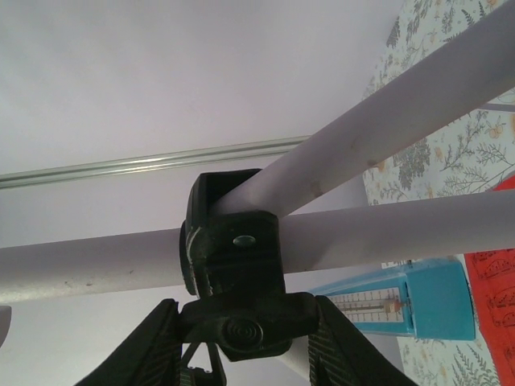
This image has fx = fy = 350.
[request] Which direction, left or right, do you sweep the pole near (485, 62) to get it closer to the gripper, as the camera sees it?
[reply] left
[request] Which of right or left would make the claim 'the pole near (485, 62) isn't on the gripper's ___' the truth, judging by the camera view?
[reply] left
